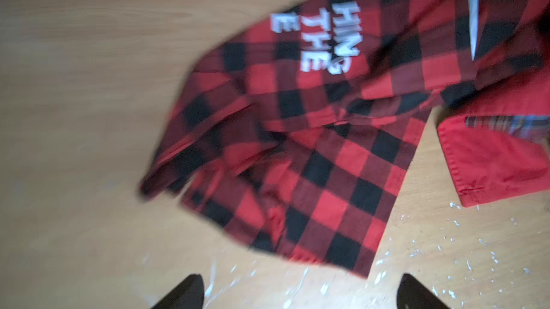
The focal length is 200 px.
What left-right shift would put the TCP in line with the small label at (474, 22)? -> right 220 mm
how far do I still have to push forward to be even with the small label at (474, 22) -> 226 mm
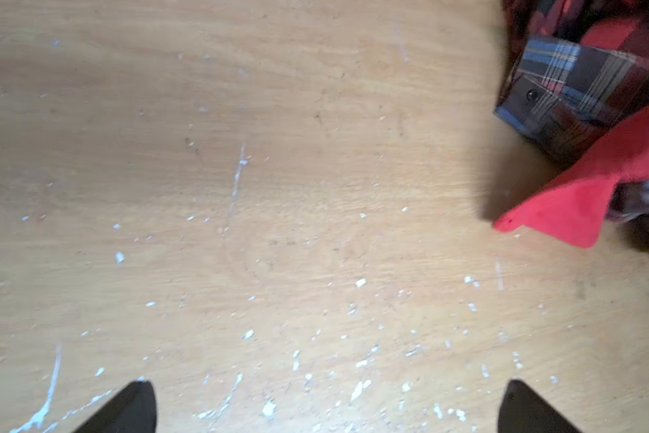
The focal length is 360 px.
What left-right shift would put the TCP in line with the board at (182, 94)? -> left 107 mm
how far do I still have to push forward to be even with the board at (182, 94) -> 242 mm
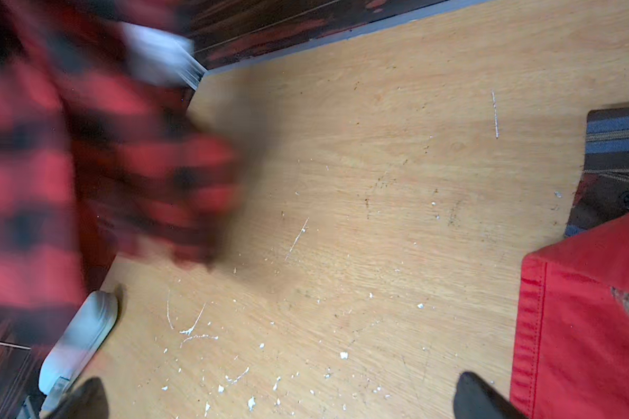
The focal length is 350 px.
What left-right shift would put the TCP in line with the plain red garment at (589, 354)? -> right 201 mm
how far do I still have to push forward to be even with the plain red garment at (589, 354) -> 92 mm
